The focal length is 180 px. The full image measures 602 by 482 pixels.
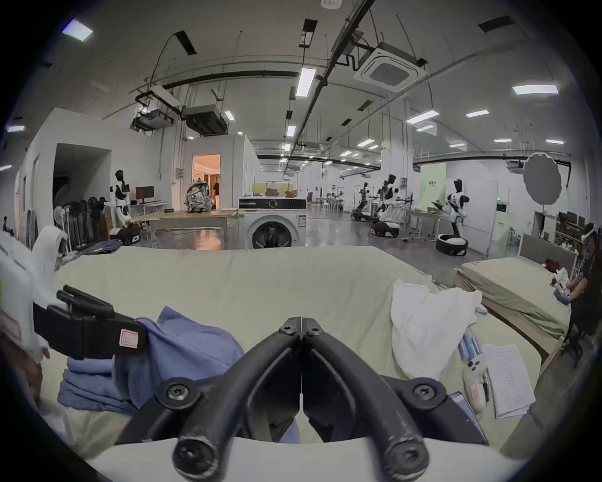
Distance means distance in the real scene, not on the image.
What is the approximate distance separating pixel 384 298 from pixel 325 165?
7.66 meters

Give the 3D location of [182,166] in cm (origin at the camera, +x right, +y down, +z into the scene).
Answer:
(-431.5, -272.0, 517.3)

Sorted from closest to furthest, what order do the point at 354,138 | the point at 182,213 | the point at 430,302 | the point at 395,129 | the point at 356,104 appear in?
the point at 430,302
the point at 182,213
the point at 395,129
the point at 356,104
the point at 354,138

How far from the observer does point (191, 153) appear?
17.202 ft

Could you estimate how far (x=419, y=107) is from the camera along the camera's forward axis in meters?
4.78

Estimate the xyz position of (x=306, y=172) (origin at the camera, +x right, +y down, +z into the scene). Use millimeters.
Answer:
(239, -2980, 7337)

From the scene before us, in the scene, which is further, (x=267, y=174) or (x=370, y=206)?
(x=267, y=174)

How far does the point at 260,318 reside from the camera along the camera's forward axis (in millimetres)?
426

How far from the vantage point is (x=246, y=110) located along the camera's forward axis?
6.43 m

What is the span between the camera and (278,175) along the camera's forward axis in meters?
7.58

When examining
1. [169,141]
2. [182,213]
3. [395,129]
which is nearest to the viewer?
[182,213]

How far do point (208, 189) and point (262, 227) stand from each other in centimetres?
58.9

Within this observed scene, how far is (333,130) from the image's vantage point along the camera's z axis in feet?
24.81

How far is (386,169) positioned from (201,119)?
658.9 cm

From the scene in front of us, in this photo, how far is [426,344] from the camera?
0.28 m

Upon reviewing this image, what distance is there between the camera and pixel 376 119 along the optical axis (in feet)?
18.95

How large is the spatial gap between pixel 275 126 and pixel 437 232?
25.419ft

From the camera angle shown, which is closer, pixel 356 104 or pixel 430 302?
pixel 430 302

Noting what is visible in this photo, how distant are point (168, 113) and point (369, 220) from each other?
8032 millimetres

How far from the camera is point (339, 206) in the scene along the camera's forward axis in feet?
23.95

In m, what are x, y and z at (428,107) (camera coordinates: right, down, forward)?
(4.950, -5.186, 4.388)

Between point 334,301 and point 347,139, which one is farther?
point 347,139

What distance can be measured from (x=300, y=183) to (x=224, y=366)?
7.67m
